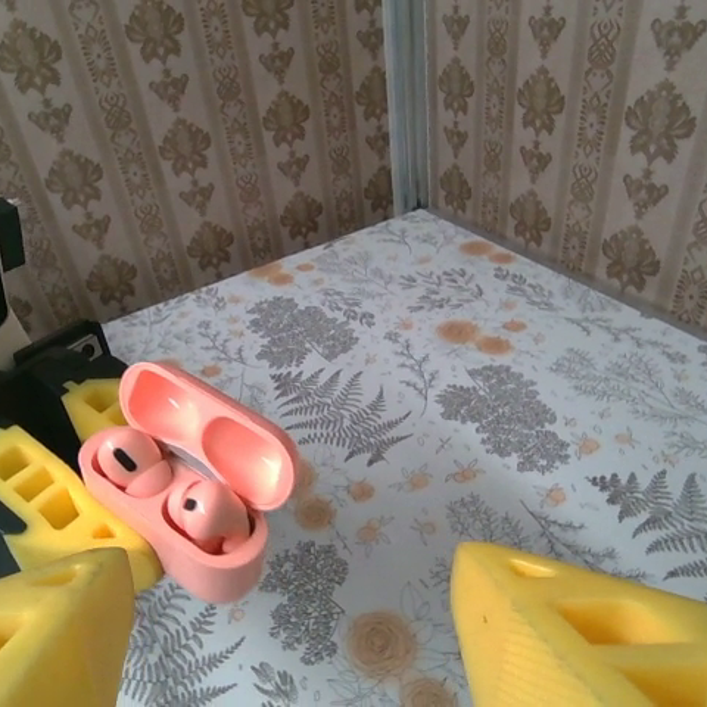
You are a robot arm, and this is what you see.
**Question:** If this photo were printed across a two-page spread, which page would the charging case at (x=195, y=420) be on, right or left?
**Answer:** Left.

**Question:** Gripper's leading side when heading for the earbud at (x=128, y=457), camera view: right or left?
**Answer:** Left.

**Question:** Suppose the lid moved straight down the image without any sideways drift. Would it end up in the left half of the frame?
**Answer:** Yes.

